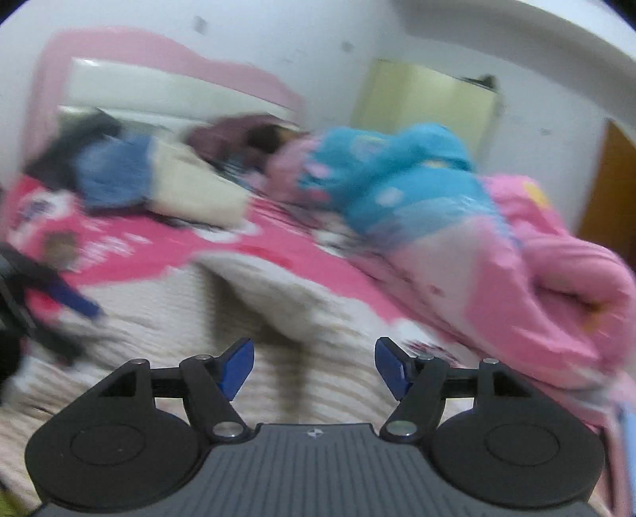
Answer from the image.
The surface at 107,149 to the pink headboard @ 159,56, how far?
25.4in
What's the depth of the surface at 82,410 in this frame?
2.0in
